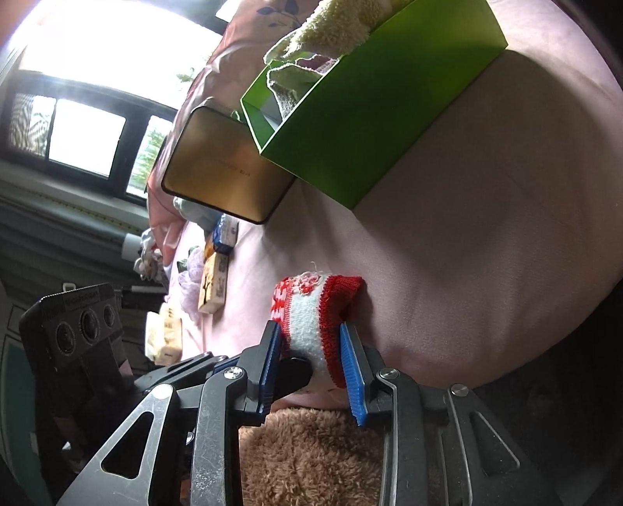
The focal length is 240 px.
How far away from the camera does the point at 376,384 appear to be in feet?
0.25

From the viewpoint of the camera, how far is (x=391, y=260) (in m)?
0.12

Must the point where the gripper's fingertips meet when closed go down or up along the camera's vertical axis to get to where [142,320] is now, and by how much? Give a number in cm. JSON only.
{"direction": "down", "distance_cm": 46.8}

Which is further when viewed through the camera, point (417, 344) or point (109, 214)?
point (109, 214)

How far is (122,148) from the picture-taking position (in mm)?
964

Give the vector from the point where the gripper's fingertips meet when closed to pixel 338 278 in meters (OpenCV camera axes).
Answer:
(0.015, -0.030, 0.002)

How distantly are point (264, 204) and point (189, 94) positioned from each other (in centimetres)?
63.1

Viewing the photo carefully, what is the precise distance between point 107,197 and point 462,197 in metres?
1.77

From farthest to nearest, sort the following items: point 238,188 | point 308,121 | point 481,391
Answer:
point 238,188 > point 308,121 > point 481,391

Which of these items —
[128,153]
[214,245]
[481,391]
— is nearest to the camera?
[481,391]

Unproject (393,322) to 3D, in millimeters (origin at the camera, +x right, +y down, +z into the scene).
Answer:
(42, 28, 114)

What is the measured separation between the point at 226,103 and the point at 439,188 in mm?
633

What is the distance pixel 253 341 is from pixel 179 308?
0.38 m

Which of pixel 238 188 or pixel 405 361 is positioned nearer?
pixel 405 361

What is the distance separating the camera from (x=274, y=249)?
21.4cm

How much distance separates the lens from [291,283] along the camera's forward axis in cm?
13.6

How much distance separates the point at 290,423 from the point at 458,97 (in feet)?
0.79

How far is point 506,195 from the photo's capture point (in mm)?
79

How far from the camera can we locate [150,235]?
789mm

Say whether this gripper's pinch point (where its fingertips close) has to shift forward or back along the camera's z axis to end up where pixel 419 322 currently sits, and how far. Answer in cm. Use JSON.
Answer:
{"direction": "back", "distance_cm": 2.6}

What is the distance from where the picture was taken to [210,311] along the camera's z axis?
295 millimetres

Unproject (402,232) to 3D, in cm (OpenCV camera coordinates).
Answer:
(4.9, -1.8, 12.1)

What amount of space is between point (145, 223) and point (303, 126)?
1617mm

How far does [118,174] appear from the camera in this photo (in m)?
1.07

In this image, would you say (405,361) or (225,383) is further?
(405,361)

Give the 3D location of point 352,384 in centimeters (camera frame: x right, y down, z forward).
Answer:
(1.6, 4.4, 8.2)

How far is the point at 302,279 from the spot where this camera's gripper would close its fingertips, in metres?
0.03
